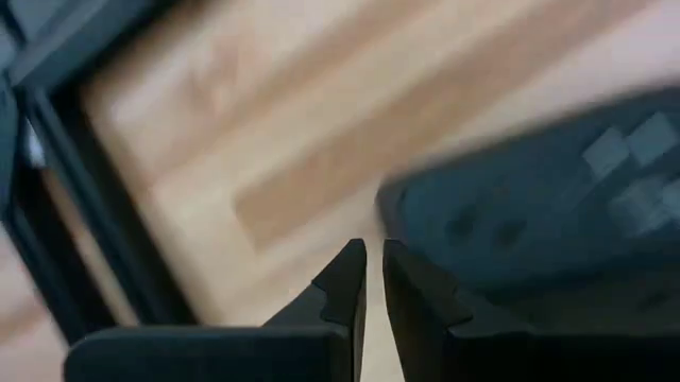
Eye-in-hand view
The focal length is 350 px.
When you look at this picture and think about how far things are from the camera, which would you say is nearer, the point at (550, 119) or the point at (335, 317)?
The point at (335, 317)
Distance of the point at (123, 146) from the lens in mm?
198 mm
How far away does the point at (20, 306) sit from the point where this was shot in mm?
225 mm
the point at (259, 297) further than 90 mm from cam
Yes
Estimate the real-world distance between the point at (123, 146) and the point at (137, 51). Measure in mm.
54 mm
